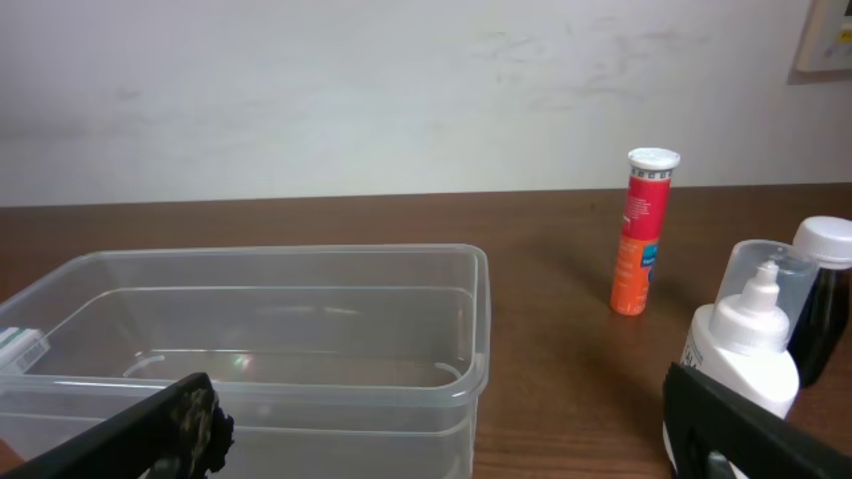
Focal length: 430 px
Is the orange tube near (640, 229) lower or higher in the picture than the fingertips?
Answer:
higher
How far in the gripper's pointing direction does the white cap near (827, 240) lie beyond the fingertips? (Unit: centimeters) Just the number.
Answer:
15.2
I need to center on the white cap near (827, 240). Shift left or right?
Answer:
right
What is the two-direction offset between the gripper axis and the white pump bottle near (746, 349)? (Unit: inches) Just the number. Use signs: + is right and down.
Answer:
[5.7, 2.1]
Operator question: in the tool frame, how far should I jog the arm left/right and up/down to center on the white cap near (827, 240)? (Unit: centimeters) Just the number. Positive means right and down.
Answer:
[23.0, 3.1]
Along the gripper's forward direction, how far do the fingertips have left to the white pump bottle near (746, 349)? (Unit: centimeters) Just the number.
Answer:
8.3
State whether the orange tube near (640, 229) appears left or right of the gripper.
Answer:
right
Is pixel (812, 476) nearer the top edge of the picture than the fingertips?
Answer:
no
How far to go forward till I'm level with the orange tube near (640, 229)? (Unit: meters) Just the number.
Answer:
0.232
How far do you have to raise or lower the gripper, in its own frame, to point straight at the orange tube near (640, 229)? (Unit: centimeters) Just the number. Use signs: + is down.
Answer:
6.0
